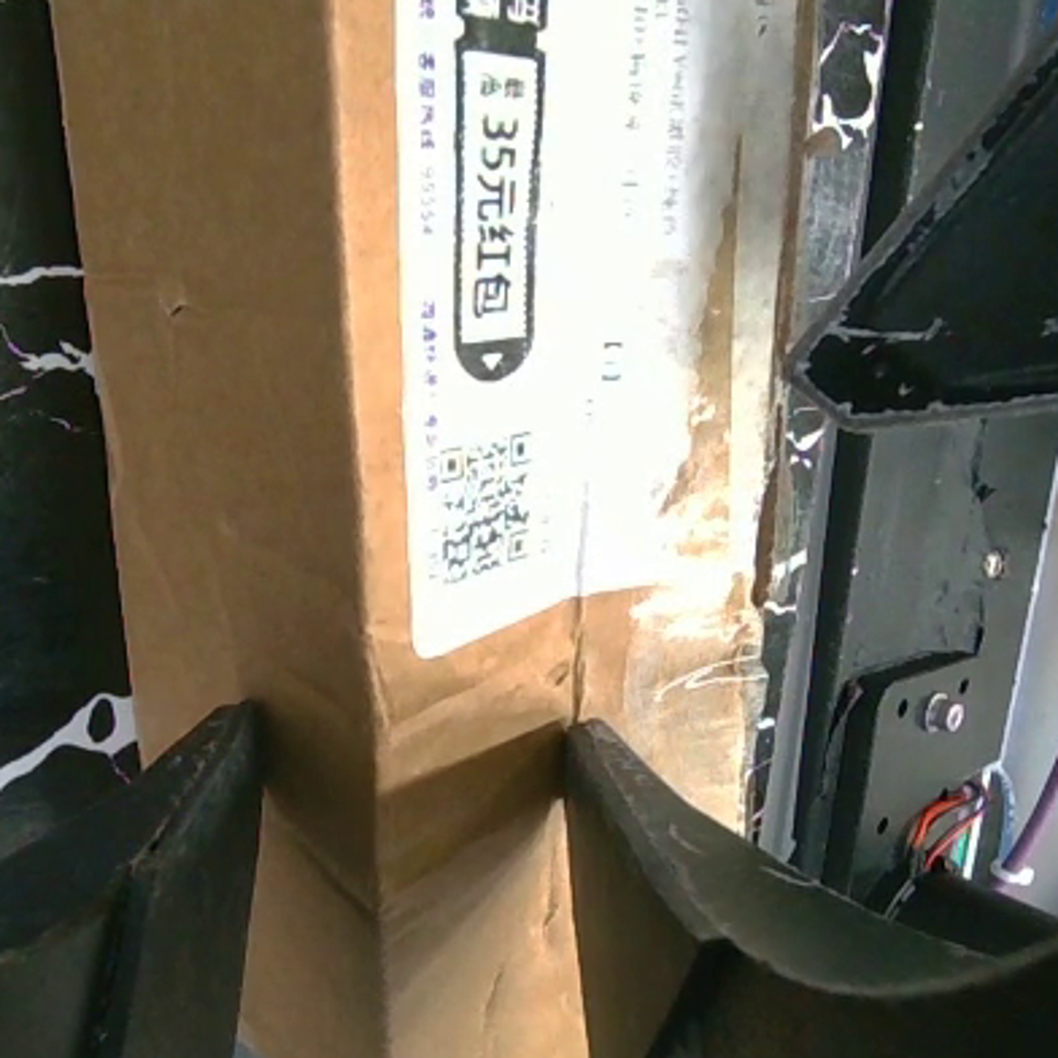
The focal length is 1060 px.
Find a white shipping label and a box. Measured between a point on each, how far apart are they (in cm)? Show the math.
White shipping label: at (576, 109), depth ≈ 11.3 cm
Box: at (433, 217), depth ≈ 10.5 cm
Gap in the image plane ≈ 2.1 cm
Depth gap = 11.3 - 10.5 = 0.8 cm
Straight-line distance = √(gap in the image plane² + depth gap²) = √(2.1² + 0.8²) = 2.2 cm
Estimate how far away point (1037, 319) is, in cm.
11.3
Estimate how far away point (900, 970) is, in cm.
6.5
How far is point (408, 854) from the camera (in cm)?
12.6
